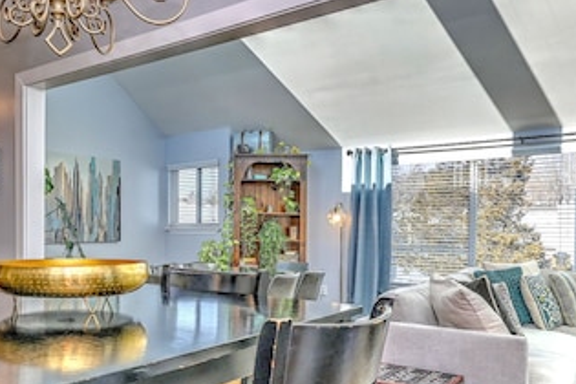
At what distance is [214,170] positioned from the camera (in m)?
6.31

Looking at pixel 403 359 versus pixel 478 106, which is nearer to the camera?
pixel 403 359

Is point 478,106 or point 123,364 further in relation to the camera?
point 478,106

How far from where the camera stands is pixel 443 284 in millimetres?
3167

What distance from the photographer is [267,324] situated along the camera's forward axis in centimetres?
75

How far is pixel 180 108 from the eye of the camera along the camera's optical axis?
622 centimetres

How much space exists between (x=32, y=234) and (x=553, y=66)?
415 cm

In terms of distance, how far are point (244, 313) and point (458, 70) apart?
13.5 feet

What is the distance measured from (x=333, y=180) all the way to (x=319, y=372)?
5658 mm

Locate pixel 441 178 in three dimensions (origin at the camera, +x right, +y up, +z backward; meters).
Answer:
(1.56, 0.11, -6.16)

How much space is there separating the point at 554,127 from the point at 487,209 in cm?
94

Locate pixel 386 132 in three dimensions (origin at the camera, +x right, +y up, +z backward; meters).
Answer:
(0.97, 0.58, -6.03)

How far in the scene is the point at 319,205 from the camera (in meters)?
6.46

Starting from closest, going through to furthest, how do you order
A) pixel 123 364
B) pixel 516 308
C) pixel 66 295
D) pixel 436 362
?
pixel 123 364
pixel 66 295
pixel 436 362
pixel 516 308

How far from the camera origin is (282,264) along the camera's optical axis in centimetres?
546

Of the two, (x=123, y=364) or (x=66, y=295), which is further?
(x=66, y=295)

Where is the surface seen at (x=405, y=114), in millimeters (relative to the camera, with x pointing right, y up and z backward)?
(1080, 720, -5694)

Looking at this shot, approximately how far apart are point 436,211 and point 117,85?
375 cm

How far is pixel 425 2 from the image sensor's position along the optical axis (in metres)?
4.27

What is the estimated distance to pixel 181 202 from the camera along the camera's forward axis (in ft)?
21.4

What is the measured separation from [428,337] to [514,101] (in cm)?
304

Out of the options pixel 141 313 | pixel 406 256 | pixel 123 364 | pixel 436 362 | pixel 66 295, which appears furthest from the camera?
pixel 406 256

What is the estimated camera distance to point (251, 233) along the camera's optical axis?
230 inches
